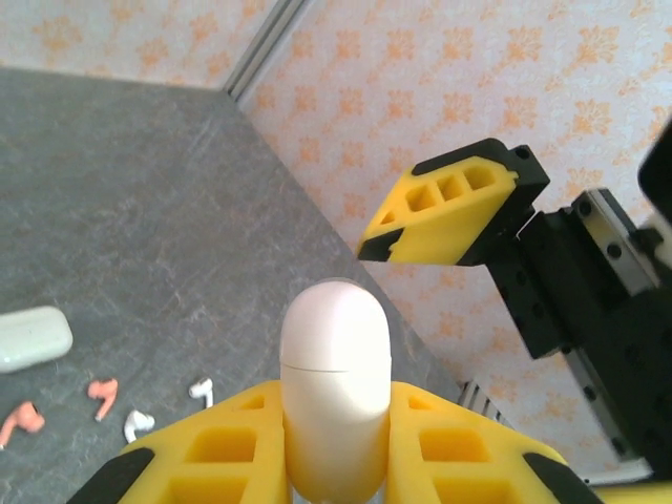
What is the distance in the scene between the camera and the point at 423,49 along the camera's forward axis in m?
0.656

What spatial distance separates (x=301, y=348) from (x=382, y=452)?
2.4 centimetres

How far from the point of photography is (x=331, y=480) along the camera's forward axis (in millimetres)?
71

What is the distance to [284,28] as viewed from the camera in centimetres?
74.3

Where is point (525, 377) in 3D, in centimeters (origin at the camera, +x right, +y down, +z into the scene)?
(33.5, 21.5, 70.7)

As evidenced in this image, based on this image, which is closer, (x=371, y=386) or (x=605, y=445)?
(x=371, y=386)

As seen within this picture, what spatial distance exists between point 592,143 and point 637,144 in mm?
53

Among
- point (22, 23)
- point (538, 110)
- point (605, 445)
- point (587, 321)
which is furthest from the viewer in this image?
point (605, 445)

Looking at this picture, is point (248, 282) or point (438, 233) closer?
point (438, 233)

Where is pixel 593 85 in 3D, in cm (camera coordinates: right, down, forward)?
(36.3, -23.1, 56.5)

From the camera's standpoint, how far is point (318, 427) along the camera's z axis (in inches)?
2.75

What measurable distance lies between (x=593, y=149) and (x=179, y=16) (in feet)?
2.098

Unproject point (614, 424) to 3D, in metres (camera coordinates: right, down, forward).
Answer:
(0.110, 0.066, 0.158)

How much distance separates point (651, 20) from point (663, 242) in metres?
0.561

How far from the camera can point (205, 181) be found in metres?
0.595

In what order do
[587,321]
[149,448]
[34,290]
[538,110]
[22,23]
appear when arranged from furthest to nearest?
[538,110] → [22,23] → [34,290] → [587,321] → [149,448]

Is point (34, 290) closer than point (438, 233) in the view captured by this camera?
No

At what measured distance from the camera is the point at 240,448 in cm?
7.1

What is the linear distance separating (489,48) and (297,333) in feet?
2.203

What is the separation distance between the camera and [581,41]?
55.9cm

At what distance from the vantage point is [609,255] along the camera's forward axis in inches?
6.01

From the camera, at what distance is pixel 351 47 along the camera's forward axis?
71.1cm

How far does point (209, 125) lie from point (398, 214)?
611 mm
